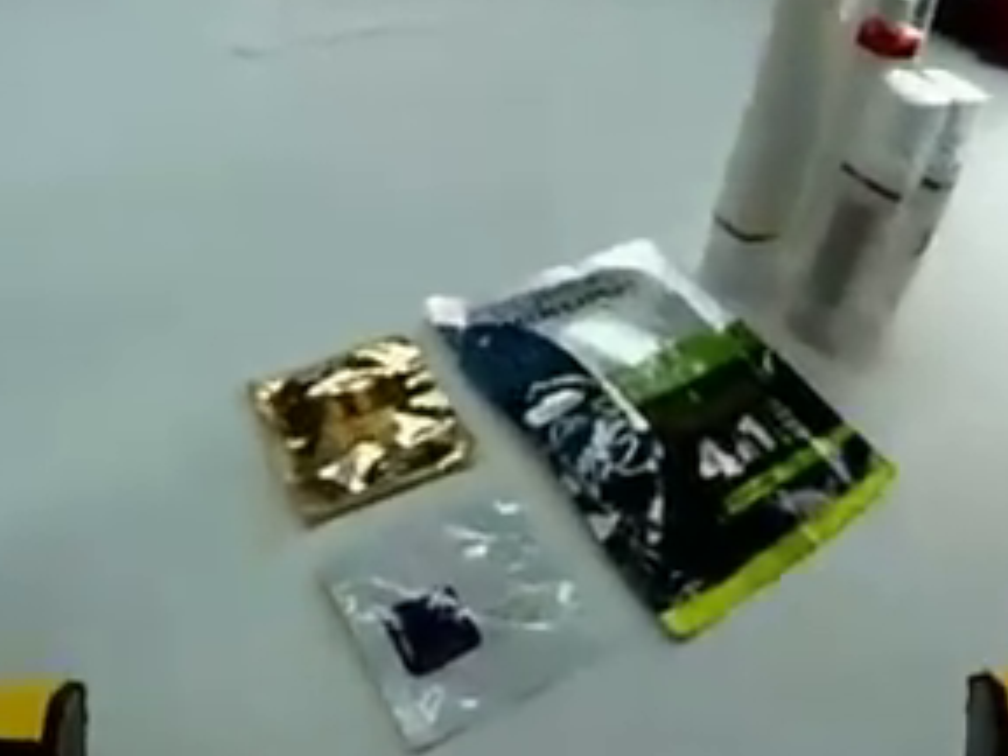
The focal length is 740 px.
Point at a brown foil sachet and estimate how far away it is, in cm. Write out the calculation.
Location: (365, 428)
Endpoints: (277, 456), (444, 393)
Apparent size = √((444 − 277)² + (456 − 393)²) = 178 px
Actual size ≈ 6.3 cm
Depth = focal length × actual size / apparent size = 740 × 6.3 / 178 = 26.2 cm
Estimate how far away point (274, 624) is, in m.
0.19
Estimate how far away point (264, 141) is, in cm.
39.0
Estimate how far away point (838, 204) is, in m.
0.27
